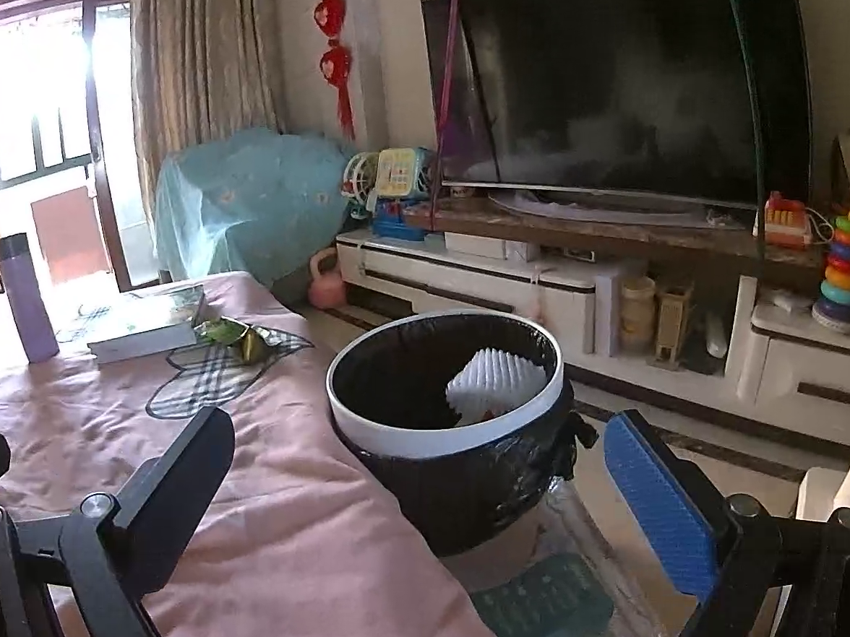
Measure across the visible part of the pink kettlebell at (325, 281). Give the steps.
Real size ~ 24.8 cm
Opposite edges: (322, 250), (328, 307)
Size in the image = sqrt((328 - 322)**2 + (307 - 250)**2) = 57 px
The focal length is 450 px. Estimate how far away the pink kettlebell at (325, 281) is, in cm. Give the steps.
Distance = focal length * real size / size in the image = 450 * 24.8 / 57 = 195.8 cm
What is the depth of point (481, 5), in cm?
122.9
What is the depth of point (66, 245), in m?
2.814
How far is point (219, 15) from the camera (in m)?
2.172
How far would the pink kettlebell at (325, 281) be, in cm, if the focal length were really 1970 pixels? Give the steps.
Distance = focal length * real size / size in the image = 1970 * 24.8 / 57 = 857.1 cm
